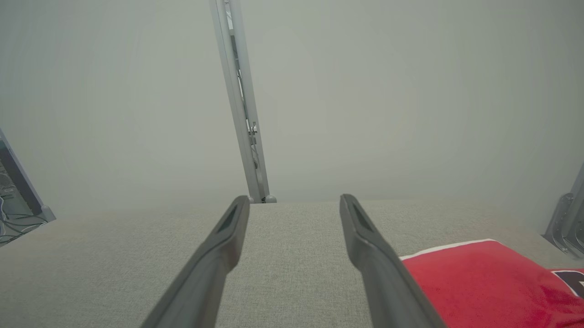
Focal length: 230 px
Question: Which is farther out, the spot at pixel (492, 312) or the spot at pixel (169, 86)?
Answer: spot at pixel (169, 86)

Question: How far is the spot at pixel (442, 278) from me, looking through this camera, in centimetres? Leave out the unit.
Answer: 20.7

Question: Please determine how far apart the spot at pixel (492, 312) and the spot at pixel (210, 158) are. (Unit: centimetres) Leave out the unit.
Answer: 75.6

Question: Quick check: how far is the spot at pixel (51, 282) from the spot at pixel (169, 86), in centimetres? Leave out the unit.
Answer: 56.9

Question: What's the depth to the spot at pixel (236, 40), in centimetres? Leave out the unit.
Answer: 61.1

